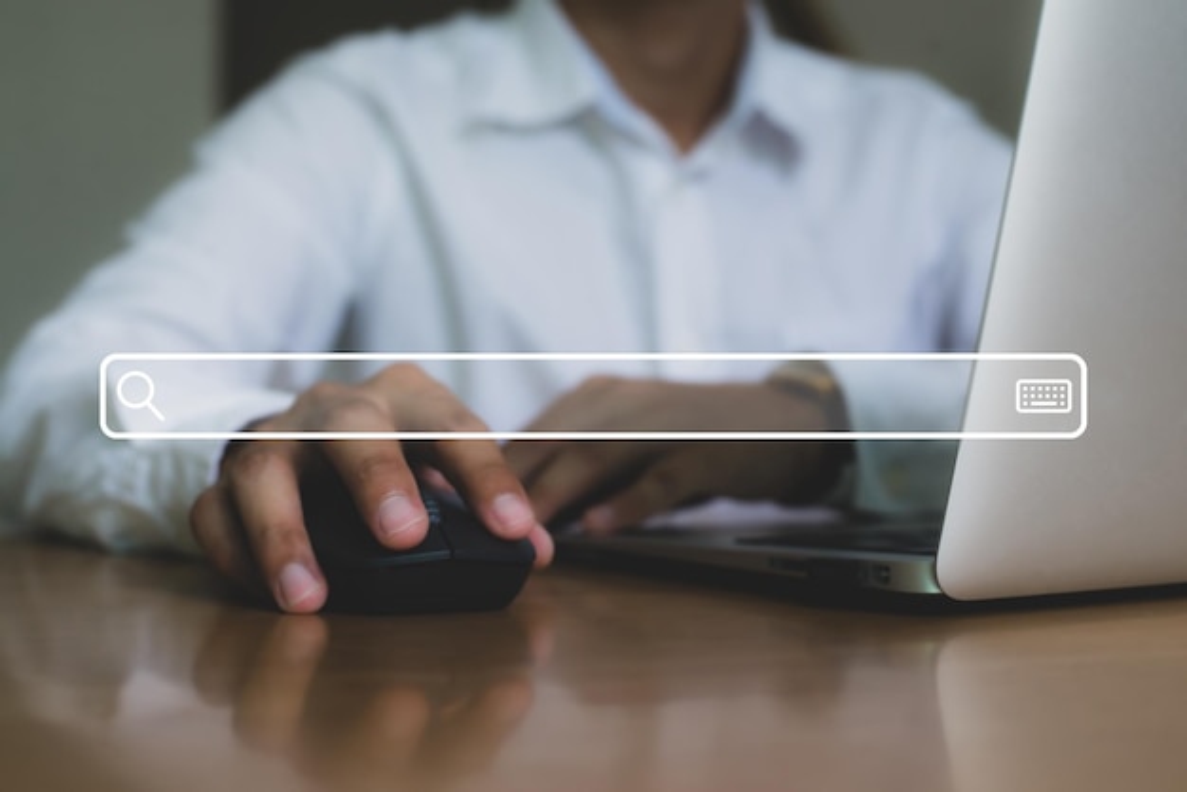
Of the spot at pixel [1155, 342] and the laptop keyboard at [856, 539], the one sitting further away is the laptop keyboard at [856, 539].
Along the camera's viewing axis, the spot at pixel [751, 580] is 0.67 metres out.
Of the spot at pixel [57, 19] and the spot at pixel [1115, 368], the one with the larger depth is the spot at pixel [57, 19].
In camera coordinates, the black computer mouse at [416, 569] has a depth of 0.60 metres.
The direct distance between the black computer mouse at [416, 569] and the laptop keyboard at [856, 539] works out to 0.19 metres.
